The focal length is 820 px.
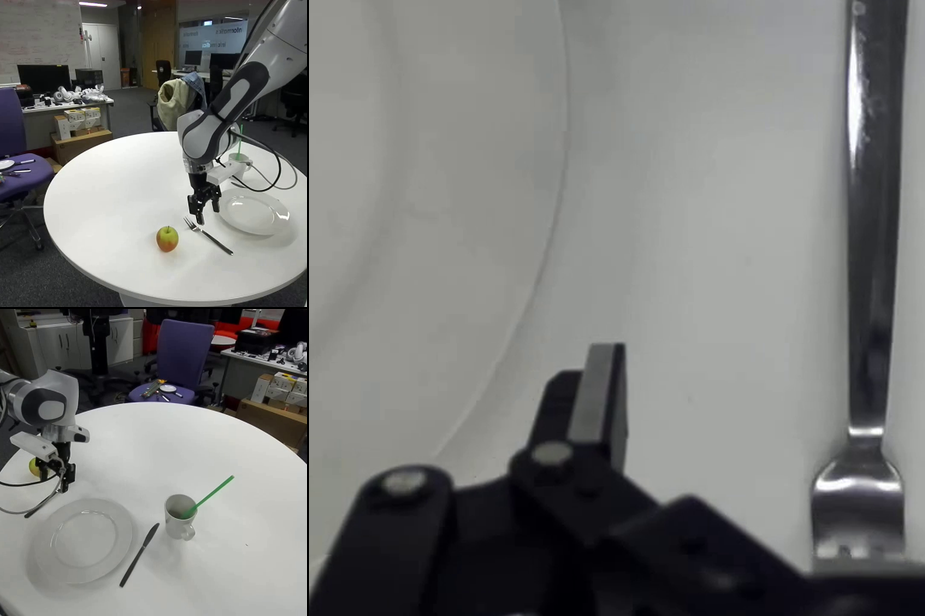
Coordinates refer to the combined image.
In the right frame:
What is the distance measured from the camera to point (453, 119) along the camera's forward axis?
204 mm

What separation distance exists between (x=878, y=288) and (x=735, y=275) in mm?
38

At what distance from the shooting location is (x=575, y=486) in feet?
0.358

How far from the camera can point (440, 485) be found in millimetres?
112

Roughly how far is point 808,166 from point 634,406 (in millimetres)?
79

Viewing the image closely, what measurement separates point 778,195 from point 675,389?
0.193ft

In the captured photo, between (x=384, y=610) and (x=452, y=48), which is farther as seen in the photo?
(x=452, y=48)

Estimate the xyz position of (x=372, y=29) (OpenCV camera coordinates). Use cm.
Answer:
(-6.1, -7.0, 20.8)

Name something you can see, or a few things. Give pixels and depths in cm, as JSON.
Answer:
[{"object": "metal fork", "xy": [875, 202], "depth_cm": 21.4}]

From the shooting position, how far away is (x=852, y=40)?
8.38 inches

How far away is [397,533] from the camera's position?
0.101m

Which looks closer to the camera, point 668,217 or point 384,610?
point 384,610

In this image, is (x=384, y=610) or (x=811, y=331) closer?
(x=384, y=610)

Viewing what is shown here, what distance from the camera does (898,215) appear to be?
0.710ft

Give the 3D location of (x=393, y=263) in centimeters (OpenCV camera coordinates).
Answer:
(-5.5, -1.1, 21.0)

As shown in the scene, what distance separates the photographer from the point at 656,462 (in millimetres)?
221

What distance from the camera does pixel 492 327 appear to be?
202mm

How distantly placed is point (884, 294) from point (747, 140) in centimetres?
5.4
